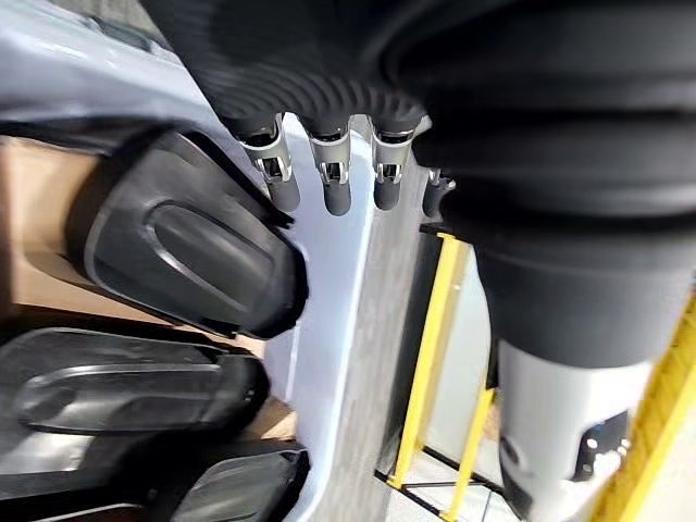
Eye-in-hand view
The z-distance from the camera to the spot at [145, 298] is 10.0 inches.
Looking at the spot at [60, 471] and the spot at [526, 388], the camera sits closer to the spot at [526, 388].
Given the spot at [278, 16] and the spot at [270, 445], the farther one from the lens is the spot at [270, 445].
